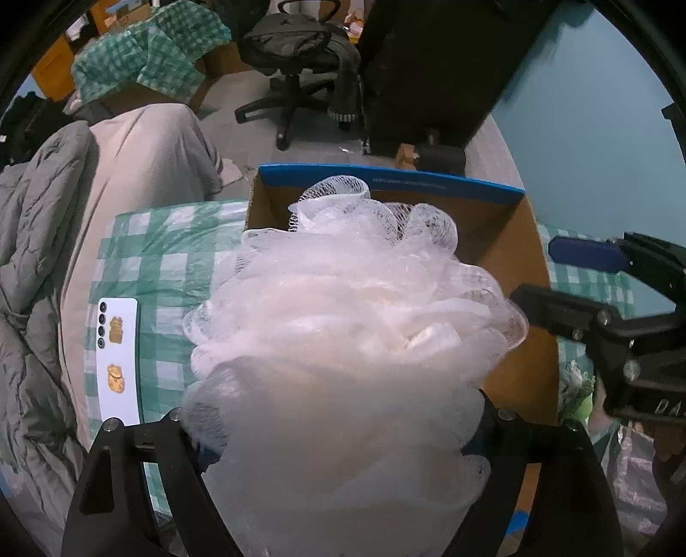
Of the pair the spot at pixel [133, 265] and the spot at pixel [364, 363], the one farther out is the spot at pixel [133, 265].
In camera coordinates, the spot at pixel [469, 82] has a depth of sixty-three centimetres.
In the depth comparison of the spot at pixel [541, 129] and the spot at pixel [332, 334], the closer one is the spot at pixel [332, 334].
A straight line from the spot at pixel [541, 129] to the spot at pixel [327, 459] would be ninety-five centimetres long.
